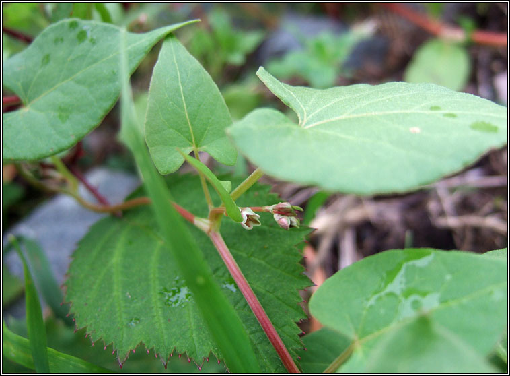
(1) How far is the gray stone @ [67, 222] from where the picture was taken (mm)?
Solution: 210 mm.
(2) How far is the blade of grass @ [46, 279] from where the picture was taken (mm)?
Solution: 166 mm.
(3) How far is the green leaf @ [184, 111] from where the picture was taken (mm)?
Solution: 118 mm.
